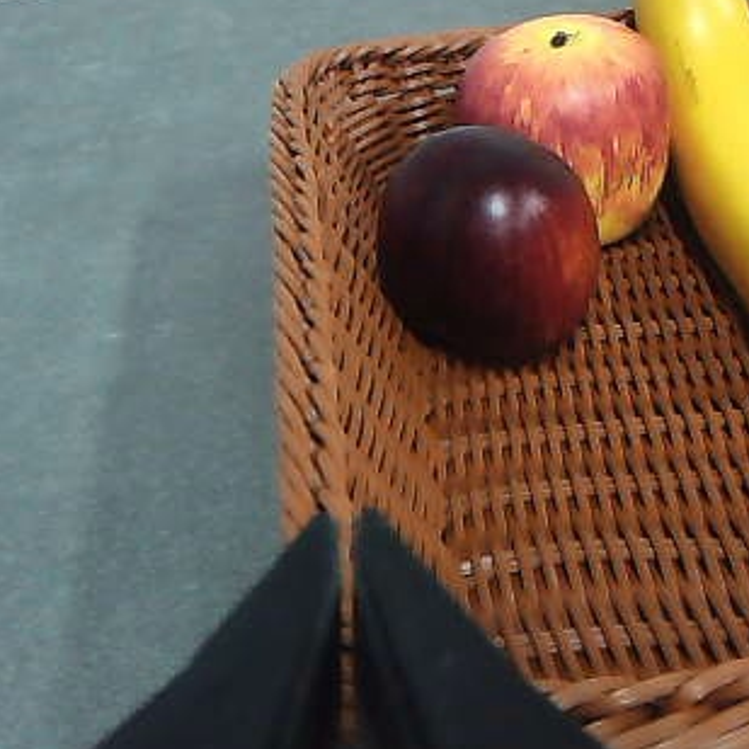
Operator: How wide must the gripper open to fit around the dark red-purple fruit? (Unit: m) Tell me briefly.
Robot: Somewhere near 0.061m.
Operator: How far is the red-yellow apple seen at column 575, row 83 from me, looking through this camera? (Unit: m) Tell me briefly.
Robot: Approximately 0.332m.
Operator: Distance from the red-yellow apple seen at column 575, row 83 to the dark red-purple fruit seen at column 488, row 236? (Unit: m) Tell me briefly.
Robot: I'd say 0.069m.
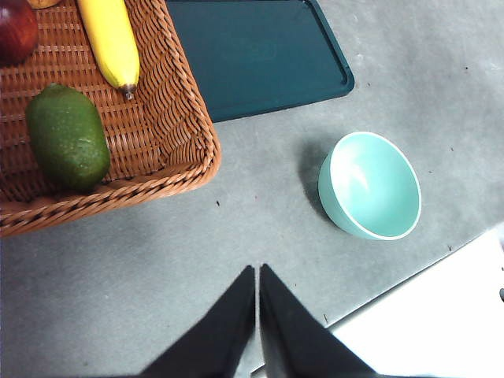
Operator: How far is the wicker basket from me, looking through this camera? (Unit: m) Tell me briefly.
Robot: Approximately 0.336m.
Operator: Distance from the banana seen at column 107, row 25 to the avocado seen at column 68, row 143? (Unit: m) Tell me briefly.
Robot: I'd say 0.121m.
